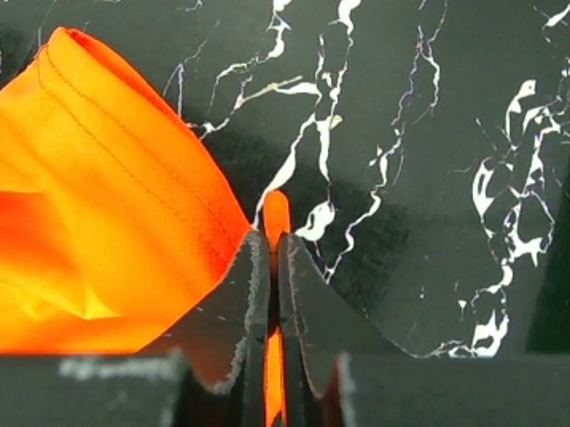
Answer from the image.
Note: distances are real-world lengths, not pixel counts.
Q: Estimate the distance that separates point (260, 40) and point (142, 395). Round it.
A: Approximately 28cm.
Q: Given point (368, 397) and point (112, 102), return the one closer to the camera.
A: Point (368, 397).
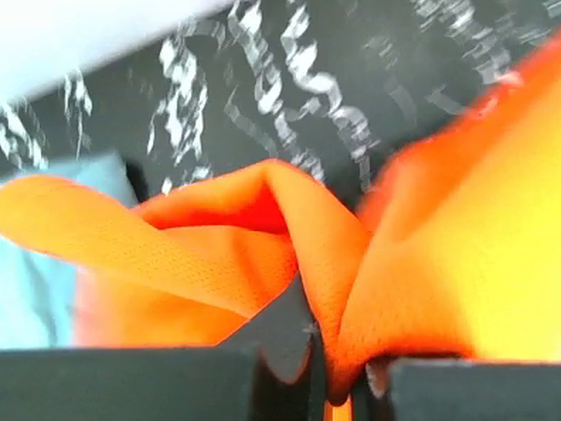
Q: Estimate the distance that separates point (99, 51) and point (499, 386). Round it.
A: Approximately 52cm.
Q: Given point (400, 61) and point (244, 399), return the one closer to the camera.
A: Point (244, 399).
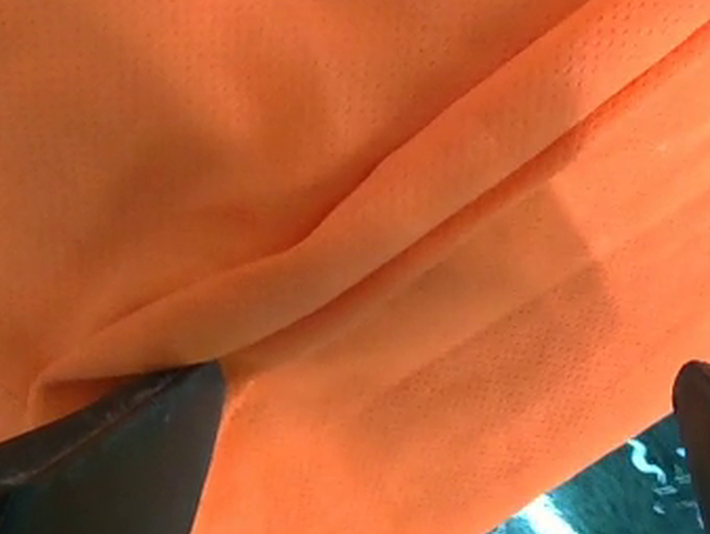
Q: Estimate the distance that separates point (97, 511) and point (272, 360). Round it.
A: Approximately 5cm.
